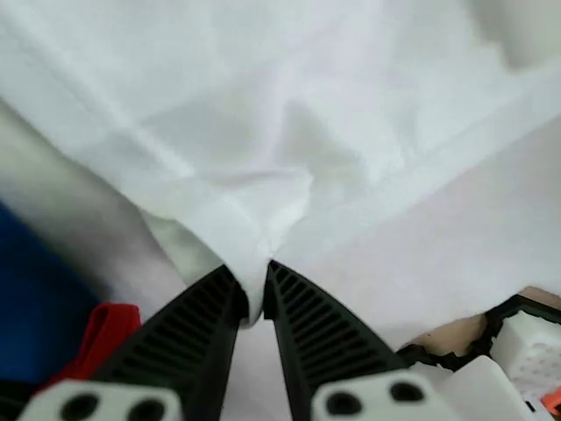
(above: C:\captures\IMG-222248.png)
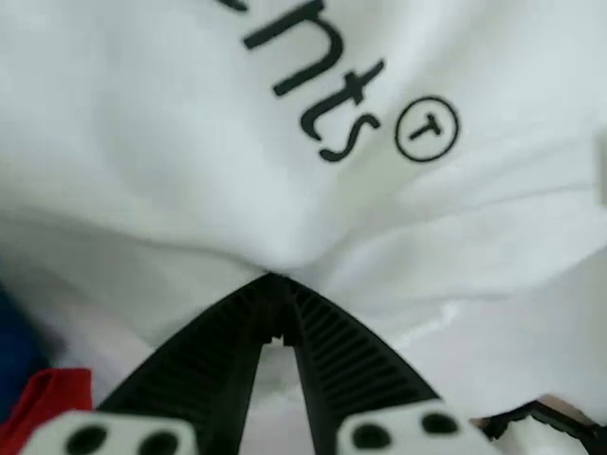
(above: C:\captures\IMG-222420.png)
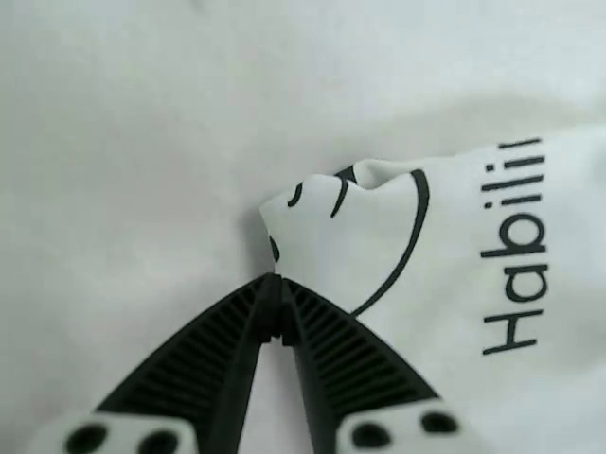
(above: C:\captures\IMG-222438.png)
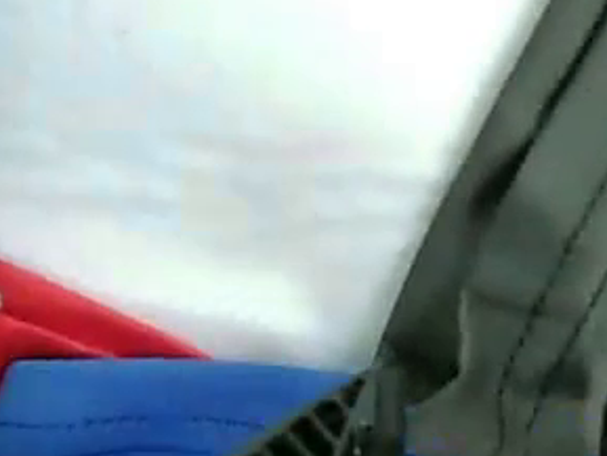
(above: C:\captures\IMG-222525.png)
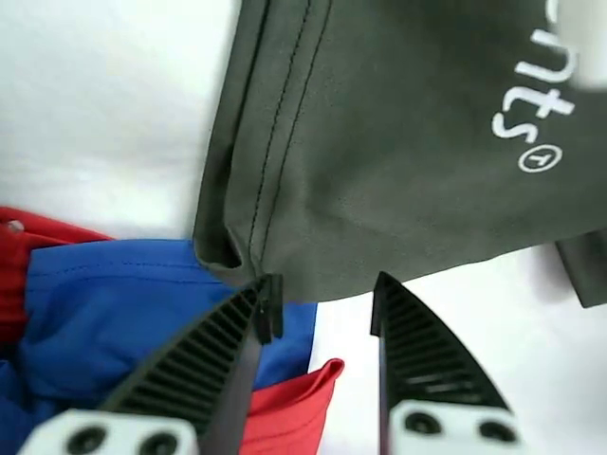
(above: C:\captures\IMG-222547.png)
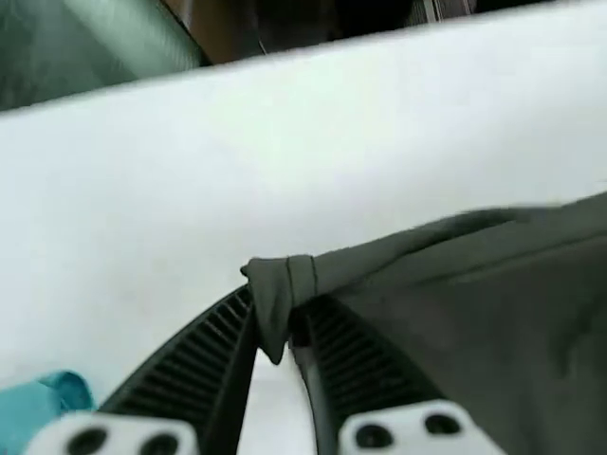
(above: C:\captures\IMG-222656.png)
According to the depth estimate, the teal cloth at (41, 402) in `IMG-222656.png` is 9 inches from the camera.
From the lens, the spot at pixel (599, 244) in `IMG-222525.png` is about 5 inches away.
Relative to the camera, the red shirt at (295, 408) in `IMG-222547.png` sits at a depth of 6 inches.
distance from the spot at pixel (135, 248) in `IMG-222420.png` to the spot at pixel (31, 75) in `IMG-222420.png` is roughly 2 inches
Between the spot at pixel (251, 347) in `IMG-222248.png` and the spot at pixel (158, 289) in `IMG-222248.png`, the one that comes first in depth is the spot at pixel (158, 289) in `IMG-222248.png`.
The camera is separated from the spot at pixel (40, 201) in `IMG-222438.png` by 6 inches.
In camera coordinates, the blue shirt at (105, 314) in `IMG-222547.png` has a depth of 7 inches.
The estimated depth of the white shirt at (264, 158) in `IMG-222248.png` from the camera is 6 inches.
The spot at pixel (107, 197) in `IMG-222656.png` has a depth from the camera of 12 inches.
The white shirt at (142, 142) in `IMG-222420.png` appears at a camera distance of 5 inches.
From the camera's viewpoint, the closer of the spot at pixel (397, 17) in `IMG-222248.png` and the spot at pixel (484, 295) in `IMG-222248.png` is the spot at pixel (397, 17) in `IMG-222248.png`.
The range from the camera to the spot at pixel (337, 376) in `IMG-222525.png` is 6 inches.
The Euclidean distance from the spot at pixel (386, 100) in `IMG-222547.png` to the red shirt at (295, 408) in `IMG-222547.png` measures 5 inches.
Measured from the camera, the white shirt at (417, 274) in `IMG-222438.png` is 6 inches away.
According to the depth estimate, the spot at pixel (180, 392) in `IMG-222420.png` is 4 inches from the camera.
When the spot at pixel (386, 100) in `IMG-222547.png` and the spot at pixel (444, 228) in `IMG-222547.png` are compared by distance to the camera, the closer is the spot at pixel (386, 100) in `IMG-222547.png`.
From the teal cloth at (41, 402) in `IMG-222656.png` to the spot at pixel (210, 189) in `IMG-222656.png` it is 6 inches.
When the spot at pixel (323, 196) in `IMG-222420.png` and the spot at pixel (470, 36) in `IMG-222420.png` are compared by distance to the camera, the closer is the spot at pixel (470, 36) in `IMG-222420.png`.
